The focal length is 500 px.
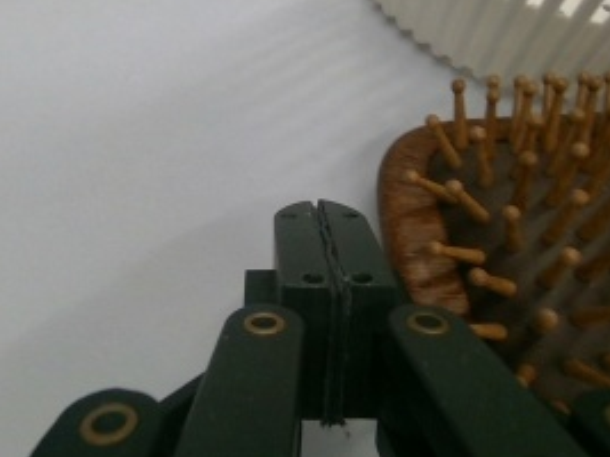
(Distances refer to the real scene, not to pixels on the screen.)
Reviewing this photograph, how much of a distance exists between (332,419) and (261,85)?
103 mm

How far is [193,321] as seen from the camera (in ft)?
0.367

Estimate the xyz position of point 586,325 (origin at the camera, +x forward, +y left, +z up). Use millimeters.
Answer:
(93, -50, -17)

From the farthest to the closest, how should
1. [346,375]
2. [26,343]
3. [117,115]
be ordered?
[117,115] → [26,343] → [346,375]

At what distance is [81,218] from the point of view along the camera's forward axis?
121 millimetres

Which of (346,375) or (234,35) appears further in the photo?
(234,35)

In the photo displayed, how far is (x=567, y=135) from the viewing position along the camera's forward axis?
0.107 meters

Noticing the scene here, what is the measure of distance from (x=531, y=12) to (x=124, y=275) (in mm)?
121

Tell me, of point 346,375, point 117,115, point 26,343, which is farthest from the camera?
point 117,115

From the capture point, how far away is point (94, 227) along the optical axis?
12.0cm

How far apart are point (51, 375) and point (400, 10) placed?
0.142 meters

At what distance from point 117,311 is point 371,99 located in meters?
0.094

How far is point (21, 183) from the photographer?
124 millimetres

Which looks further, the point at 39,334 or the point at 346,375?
the point at 39,334

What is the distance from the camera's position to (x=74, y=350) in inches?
4.17

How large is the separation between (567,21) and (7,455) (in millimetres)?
162

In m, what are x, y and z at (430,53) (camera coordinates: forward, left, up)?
(0.161, -0.040, 0.056)

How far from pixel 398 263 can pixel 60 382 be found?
0.075 meters

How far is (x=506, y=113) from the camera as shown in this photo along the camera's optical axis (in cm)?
15.3

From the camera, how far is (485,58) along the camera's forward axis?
14.7cm

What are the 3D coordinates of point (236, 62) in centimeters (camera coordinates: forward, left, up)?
(15.2, 2.2, 5.2)

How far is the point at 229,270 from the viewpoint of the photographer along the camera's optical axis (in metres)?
0.118

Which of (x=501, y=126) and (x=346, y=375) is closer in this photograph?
(x=346, y=375)
